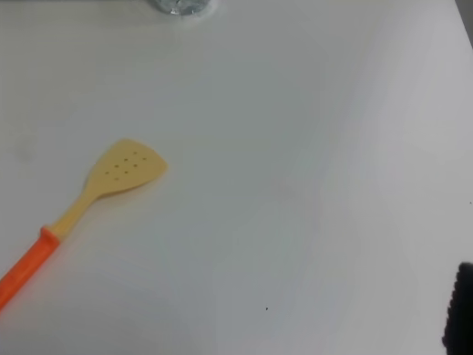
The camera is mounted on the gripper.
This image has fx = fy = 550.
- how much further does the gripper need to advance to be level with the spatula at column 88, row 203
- 274 mm
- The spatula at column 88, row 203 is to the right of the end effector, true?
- Nope
